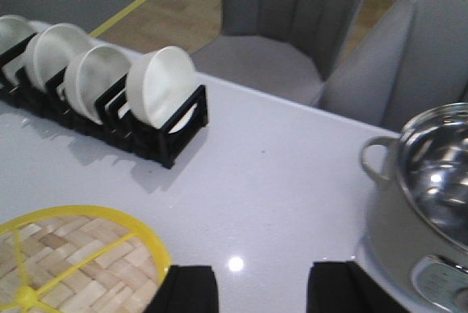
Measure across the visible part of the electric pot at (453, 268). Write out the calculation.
Actual size ≈ 23.6 cm
Edge pixels: (438, 107), (438, 306)
Apparent size = 306 - 107 = 199 px
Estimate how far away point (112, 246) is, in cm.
36.8
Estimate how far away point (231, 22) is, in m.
1.366
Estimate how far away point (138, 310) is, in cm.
33.3
